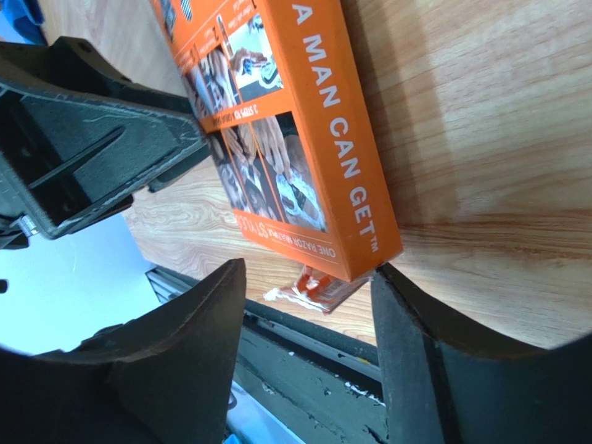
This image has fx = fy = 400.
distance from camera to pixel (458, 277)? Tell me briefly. Approximately 13.6 cm.
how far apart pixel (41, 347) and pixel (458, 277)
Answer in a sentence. The distance is about 85.4 cm.
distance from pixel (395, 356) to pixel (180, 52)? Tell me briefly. Around 15.0 cm, point to point.
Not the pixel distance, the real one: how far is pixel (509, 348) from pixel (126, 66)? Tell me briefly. 35.7 cm
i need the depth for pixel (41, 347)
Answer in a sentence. Its depth is about 76.1 cm.
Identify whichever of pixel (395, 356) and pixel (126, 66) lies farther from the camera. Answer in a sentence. That's pixel (126, 66).
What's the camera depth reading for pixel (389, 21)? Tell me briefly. Depth: 11.4 cm.
